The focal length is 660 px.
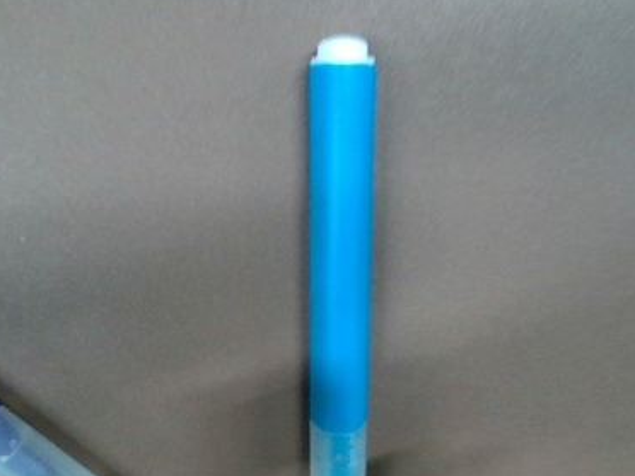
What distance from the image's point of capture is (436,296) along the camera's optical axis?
0.581 feet

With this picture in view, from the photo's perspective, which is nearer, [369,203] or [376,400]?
[369,203]

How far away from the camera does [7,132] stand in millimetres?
166

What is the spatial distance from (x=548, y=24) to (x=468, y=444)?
0.116 meters

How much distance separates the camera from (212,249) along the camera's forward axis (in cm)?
17.3

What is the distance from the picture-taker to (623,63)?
16.7 cm

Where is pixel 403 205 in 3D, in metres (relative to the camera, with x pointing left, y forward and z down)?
(-0.023, 0.172, -0.008)

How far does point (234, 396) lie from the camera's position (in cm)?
18.1

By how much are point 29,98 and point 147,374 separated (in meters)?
0.076

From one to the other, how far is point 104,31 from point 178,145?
0.032 metres

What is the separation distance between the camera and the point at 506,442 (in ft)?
0.611

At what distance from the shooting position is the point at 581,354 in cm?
18.1

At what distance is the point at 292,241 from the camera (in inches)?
6.82

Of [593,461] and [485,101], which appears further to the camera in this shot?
[593,461]

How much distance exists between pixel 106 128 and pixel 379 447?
0.113 metres

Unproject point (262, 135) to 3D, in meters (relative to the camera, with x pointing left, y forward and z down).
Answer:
(0.014, 0.168, -0.026)

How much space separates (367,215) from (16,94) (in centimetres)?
9.0

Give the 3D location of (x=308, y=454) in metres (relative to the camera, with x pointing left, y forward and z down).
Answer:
(0.003, 0.185, 0.061)

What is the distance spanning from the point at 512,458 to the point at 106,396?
4.58 inches

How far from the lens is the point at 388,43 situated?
0.539 ft
